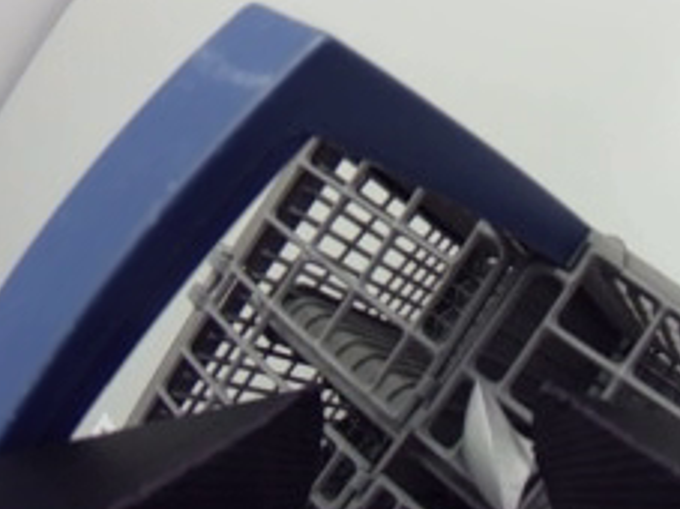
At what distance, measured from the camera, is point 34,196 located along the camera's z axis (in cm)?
50.5

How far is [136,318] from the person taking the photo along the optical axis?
6.9 cm

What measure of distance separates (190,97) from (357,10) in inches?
12.50

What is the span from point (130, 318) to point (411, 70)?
28.5cm

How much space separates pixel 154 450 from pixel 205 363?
124 millimetres

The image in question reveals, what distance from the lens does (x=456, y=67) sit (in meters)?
0.315

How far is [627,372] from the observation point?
0.121 metres

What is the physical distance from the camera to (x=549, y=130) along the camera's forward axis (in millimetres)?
278

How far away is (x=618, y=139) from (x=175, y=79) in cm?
22.9

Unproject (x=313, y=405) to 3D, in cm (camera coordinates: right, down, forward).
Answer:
(-0.4, 2.3, 10.3)

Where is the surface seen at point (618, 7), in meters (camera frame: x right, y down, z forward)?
(0.125, -0.113, 0.275)

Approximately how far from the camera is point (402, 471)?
14.3 centimetres

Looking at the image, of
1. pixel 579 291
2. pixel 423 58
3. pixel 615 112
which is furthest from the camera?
pixel 423 58

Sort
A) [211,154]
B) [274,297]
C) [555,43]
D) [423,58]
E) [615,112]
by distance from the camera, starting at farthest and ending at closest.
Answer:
1. [423,58]
2. [555,43]
3. [615,112]
4. [274,297]
5. [211,154]

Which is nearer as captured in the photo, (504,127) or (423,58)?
(504,127)

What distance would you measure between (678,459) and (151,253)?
0.186ft

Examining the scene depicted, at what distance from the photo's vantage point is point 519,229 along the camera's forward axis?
0.370 ft

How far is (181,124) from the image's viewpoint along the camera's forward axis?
69 millimetres

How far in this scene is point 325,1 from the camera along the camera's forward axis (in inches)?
15.07

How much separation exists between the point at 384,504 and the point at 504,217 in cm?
7.4

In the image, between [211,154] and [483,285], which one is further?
[483,285]

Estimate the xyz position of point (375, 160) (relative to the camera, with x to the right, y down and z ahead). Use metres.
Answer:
(0.004, -0.011, 0.080)

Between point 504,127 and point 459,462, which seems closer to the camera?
point 459,462
